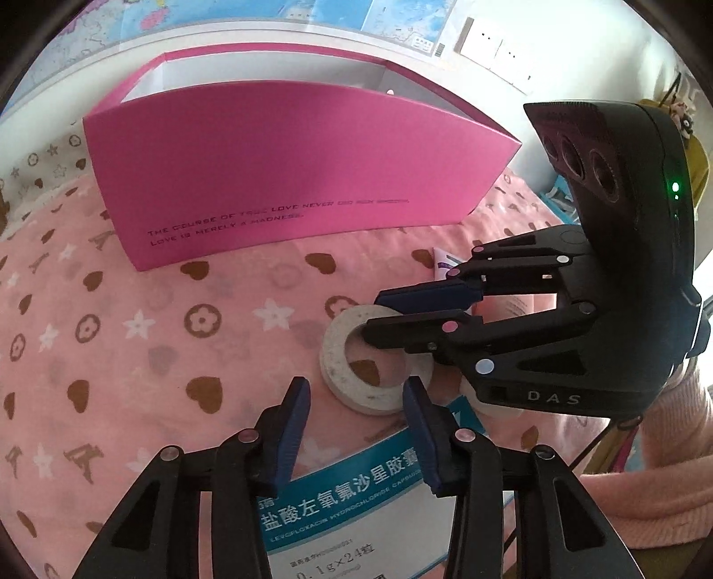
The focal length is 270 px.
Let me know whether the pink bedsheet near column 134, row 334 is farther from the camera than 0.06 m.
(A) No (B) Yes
B
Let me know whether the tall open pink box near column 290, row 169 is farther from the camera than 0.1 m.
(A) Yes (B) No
A
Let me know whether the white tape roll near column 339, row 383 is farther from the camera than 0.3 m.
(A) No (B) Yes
A
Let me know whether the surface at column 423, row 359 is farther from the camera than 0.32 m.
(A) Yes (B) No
B
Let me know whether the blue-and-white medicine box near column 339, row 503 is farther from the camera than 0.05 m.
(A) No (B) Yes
B
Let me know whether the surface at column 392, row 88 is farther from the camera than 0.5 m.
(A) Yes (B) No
B
